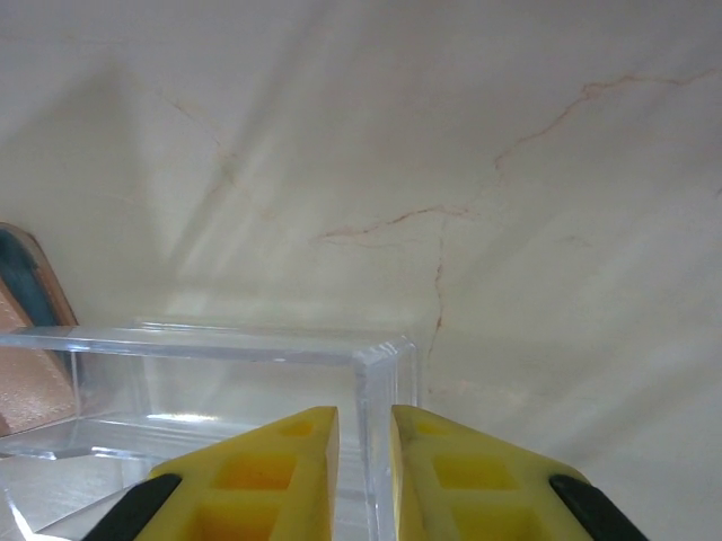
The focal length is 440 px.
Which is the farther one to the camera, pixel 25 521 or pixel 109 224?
pixel 25 521

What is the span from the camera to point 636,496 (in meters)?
0.13

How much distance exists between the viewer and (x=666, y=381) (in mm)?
124

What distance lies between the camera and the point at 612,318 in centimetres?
12.4

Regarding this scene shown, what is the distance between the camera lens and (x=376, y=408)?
137 mm

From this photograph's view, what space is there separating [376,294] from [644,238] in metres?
0.08

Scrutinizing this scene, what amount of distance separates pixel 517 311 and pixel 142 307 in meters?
0.13

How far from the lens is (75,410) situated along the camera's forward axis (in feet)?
0.54

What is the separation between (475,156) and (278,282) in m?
0.07

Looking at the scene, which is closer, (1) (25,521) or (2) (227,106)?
(2) (227,106)

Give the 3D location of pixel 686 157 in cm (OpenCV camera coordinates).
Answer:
(8.3, -2.9, 11.1)

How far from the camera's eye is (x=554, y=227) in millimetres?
122

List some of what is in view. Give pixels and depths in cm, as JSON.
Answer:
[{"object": "tray", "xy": [226, 347], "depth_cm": 15.1}]

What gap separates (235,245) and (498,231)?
82mm

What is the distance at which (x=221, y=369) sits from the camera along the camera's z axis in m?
0.16

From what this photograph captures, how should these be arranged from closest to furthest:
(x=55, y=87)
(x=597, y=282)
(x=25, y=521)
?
(x=597, y=282), (x=55, y=87), (x=25, y=521)

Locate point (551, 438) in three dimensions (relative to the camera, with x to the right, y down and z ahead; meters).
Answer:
(0.059, 0.052, 0.135)

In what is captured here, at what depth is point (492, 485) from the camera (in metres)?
0.07
